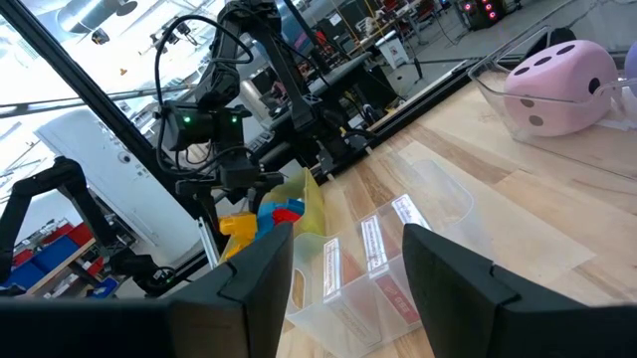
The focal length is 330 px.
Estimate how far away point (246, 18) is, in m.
0.644
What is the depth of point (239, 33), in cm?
62.4
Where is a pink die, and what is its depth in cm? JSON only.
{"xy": [562, 74], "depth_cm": 33.6}
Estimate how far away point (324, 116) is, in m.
0.718
